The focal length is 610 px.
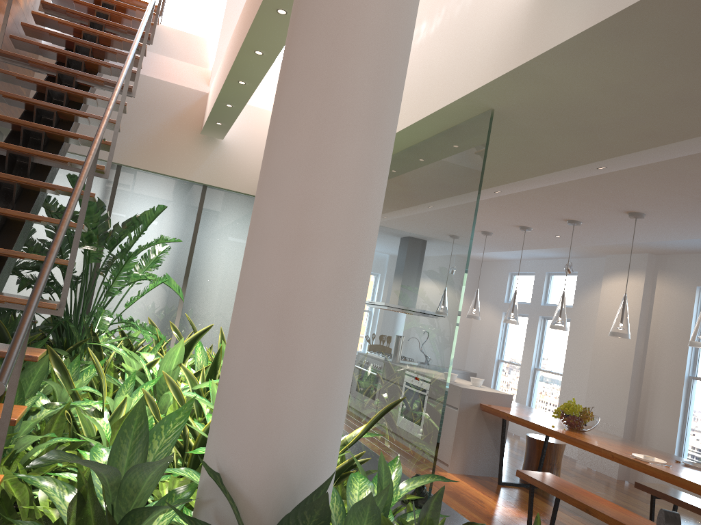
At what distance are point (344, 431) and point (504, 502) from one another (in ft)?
8.56

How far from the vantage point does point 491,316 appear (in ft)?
34.2

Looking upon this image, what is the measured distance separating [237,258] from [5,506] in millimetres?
3836

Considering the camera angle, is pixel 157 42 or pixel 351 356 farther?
pixel 157 42

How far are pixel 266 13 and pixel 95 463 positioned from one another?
2.33 meters

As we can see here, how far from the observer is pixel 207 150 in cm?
552

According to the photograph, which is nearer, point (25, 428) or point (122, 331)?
point (25, 428)

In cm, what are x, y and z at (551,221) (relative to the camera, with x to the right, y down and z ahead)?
(188, -38, 567)

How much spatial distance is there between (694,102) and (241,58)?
2.44m

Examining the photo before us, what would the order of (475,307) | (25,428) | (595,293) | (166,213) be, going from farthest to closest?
(595,293) → (475,307) → (166,213) → (25,428)

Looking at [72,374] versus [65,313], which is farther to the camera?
[65,313]

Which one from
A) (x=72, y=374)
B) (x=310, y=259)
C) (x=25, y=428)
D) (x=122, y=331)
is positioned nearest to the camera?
(x=310, y=259)

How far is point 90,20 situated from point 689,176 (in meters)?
4.26

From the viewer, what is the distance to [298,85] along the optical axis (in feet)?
4.78

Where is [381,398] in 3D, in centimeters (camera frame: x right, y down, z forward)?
(15, 65, 291)

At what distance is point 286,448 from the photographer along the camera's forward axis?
1367 millimetres

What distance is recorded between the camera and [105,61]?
4365mm

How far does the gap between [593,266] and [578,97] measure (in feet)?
21.8

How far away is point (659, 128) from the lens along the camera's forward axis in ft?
7.78

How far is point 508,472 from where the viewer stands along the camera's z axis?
6400 millimetres

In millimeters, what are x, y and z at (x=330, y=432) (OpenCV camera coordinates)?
(-48, 401, 1432)

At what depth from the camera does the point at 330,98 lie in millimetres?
1431

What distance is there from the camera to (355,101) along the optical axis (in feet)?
4.72
